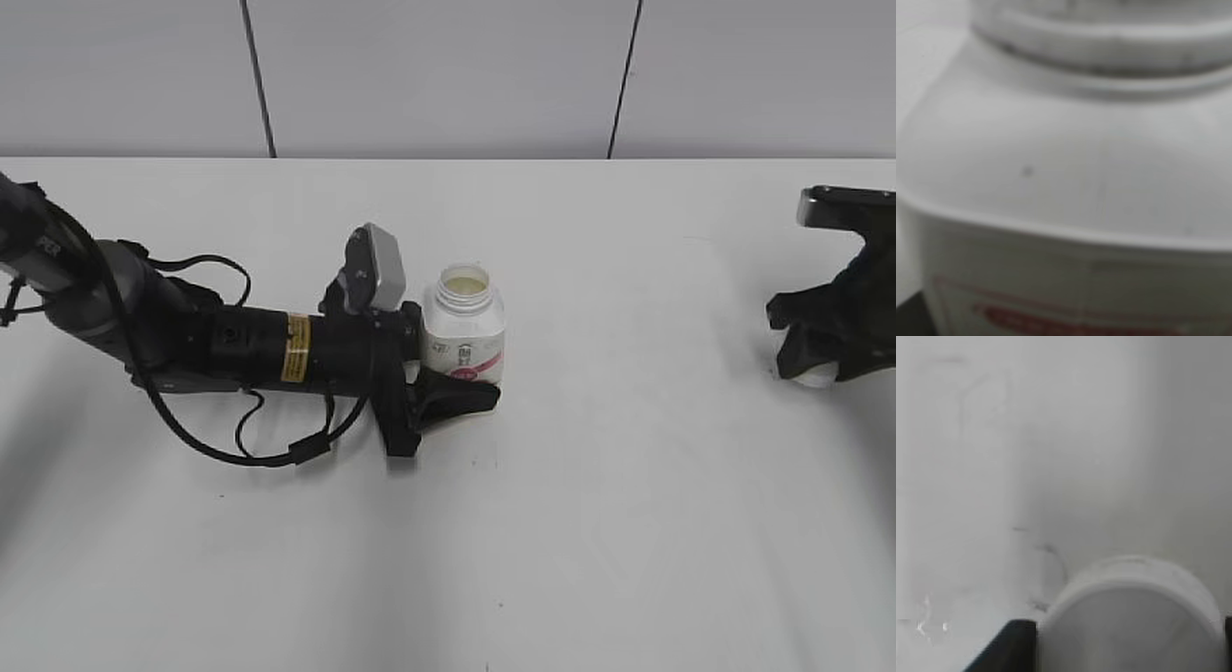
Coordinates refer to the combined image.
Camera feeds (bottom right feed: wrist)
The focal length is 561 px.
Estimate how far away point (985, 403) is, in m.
0.130
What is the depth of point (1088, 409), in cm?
12.8
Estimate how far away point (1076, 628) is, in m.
0.107
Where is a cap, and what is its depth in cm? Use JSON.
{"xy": [1132, 657], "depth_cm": 10.6}
